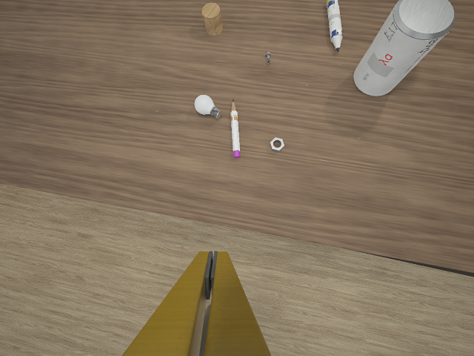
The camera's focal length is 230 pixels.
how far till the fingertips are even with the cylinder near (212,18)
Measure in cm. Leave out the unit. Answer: 36.1
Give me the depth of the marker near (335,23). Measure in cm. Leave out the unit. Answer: 39.0
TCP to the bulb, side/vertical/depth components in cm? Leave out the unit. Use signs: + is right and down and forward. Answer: -3.3, -7.0, 29.1
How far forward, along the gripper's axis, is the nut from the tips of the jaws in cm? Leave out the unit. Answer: 27.2
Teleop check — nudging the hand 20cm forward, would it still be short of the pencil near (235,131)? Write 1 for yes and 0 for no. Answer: 1
